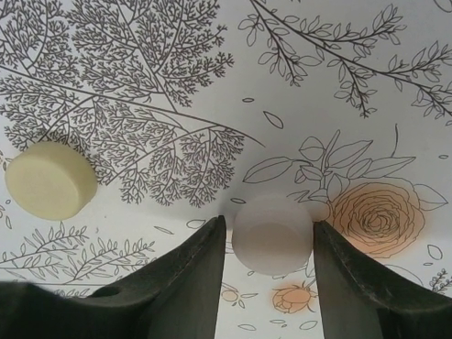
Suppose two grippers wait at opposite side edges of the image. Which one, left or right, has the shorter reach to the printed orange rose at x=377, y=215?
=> right
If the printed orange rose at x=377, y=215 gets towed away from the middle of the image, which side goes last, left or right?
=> left
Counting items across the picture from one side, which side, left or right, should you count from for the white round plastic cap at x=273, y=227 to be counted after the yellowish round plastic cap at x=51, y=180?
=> left
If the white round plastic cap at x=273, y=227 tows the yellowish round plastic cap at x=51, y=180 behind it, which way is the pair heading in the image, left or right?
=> right
